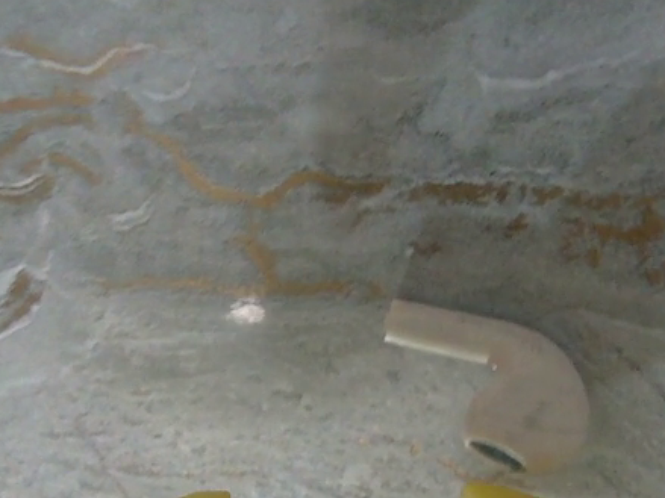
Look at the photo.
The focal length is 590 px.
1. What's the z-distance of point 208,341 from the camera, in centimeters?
Around 9.8 centimeters.
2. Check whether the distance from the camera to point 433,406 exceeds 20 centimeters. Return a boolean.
False
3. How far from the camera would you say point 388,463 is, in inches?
Around 3.9 inches.
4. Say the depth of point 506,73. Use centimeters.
Around 6.8 centimeters.
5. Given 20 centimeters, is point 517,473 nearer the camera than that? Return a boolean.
True
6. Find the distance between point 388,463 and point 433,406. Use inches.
Around 0.6 inches.
